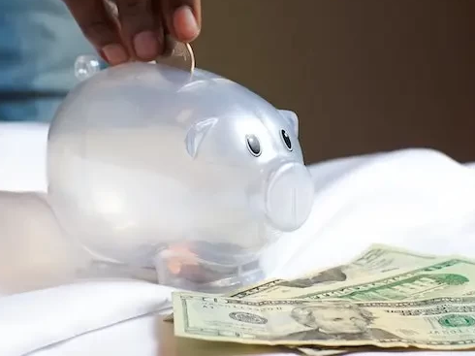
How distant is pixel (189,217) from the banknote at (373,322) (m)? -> 0.089
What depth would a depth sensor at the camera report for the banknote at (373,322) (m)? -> 0.467
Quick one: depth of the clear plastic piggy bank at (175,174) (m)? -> 0.498
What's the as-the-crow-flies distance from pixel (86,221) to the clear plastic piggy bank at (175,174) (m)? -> 0.049
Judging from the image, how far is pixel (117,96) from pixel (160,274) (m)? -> 0.077
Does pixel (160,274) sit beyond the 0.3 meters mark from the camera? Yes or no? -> Yes
